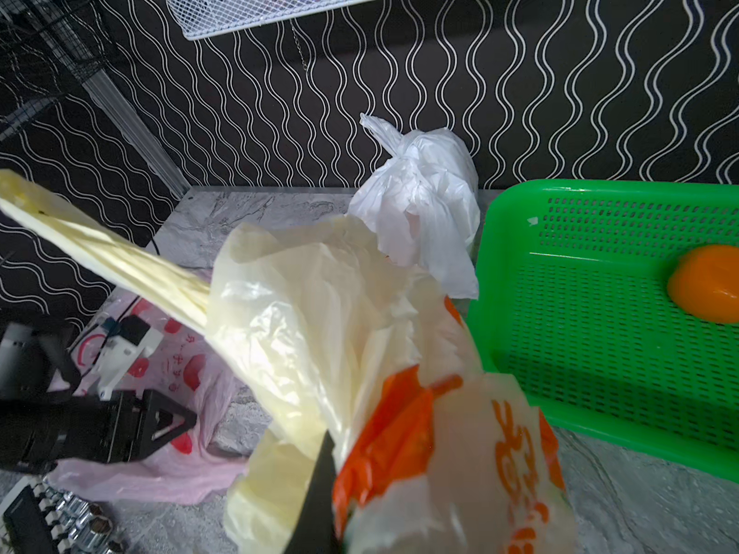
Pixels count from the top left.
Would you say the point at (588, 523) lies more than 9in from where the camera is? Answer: yes
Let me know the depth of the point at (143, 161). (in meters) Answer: 0.699m
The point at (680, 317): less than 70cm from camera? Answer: yes
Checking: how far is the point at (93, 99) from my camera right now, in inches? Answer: 23.1in
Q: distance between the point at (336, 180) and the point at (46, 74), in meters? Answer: 0.548m
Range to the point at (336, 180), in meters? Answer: 0.651m
